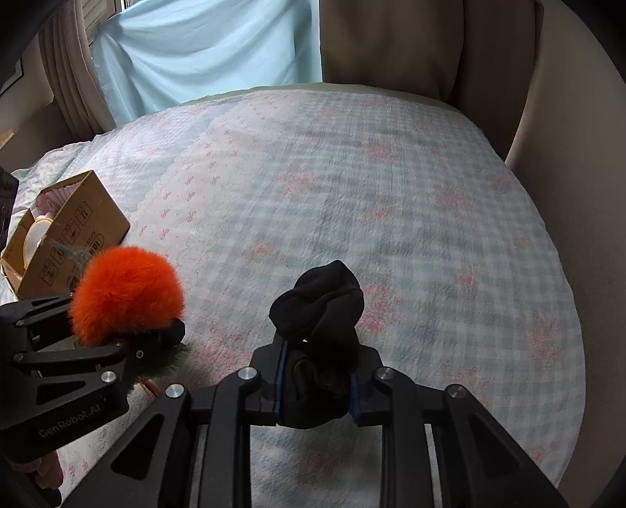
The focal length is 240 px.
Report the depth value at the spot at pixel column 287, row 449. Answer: Approx. 4.4 inches.
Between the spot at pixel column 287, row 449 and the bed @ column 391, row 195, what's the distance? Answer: Approx. 9.2 inches.
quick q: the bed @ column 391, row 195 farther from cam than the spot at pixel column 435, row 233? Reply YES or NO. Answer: YES.
